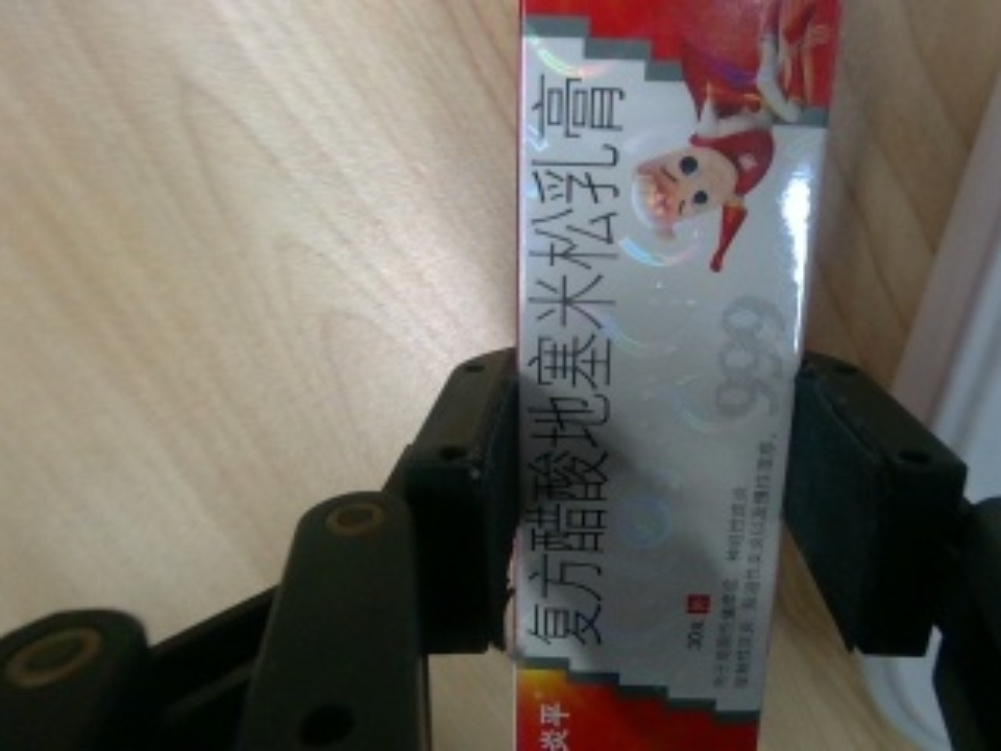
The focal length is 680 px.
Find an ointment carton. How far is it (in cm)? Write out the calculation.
Position in the image: (658, 345)
Edge pixels: (519, 371), (791, 378)
Size in pixels = √((791 − 519)² + (378 − 371)²) = 272 px
True size ≈ 3.5 cm
Depth = focal length × true size / size in pixels = 680 × 3.5 / 272 = 8.8 cm
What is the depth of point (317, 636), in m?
0.054
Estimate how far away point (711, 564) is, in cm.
9.3
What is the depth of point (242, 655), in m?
0.066
